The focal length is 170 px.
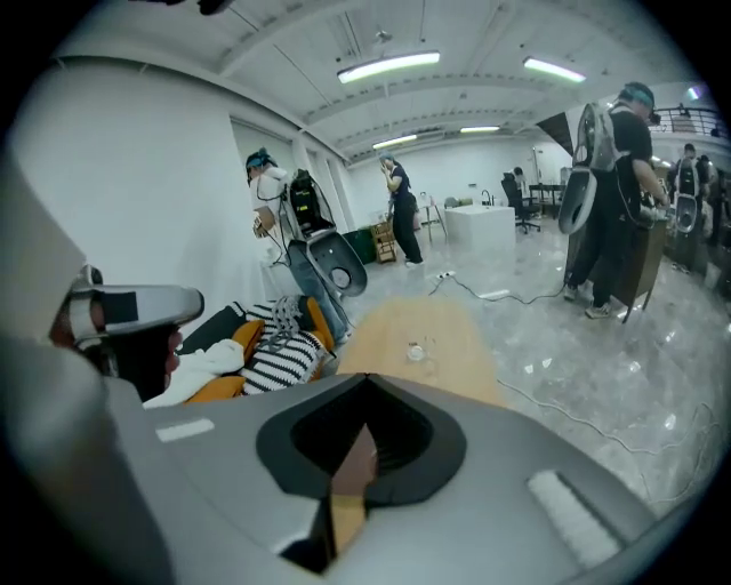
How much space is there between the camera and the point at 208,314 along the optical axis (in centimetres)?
85.9

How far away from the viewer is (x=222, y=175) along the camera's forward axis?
3.241 ft

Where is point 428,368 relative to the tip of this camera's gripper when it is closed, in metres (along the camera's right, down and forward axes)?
(0.184, 0.174, 0.364)

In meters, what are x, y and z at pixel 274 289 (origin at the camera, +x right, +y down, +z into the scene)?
(-0.851, -0.015, 1.463)

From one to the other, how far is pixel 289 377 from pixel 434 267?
197.3cm

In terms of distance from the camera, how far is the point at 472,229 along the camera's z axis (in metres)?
2.060

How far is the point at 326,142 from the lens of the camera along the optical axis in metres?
2.839

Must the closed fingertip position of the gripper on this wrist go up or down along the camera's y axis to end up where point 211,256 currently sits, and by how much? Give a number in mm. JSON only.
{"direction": "up", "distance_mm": 288}

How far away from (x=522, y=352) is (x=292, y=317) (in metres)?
1.327

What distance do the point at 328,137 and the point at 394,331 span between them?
4178mm

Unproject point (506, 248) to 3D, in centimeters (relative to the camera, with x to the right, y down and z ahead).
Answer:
(192.9, -59.8, 201.7)

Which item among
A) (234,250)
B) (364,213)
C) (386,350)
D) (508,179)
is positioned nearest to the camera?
(386,350)

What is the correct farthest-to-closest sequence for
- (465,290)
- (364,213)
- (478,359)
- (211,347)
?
(364,213), (465,290), (211,347), (478,359)

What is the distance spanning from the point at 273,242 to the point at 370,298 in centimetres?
113.9

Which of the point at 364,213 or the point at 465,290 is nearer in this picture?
the point at 465,290

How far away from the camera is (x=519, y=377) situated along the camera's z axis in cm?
65.0

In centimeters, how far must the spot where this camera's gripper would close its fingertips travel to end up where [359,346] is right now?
55.7

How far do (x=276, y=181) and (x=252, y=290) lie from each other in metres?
0.859

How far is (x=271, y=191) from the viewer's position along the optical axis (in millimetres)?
782

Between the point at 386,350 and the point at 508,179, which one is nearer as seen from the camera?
the point at 386,350

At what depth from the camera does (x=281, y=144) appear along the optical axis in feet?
6.594

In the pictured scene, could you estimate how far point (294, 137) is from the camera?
2148 millimetres

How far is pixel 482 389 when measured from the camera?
35.8 centimetres

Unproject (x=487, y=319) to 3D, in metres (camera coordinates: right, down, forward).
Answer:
(0.844, 0.200, 1.089)

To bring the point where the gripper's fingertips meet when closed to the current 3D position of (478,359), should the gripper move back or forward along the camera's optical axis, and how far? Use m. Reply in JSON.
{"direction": "forward", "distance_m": 0.331}

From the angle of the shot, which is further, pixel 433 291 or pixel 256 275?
pixel 433 291

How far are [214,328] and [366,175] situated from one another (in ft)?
15.920
